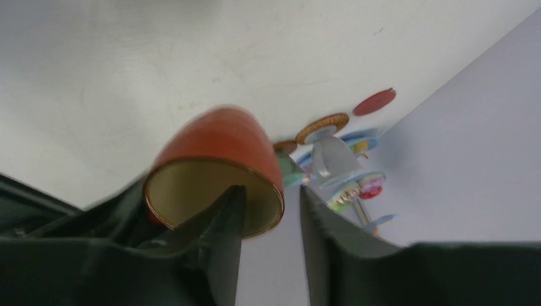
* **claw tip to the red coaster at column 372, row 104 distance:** 429 mm
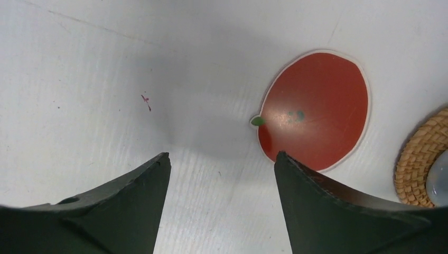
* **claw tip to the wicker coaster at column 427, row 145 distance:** 147 mm
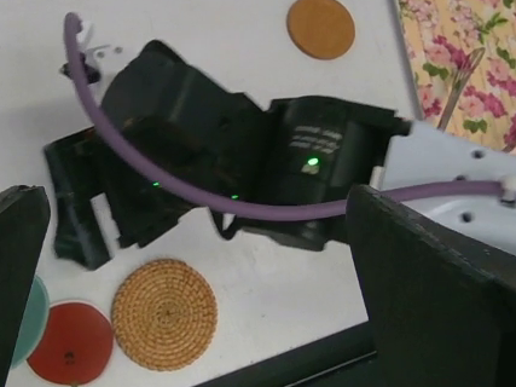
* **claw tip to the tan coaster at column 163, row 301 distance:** 415 mm
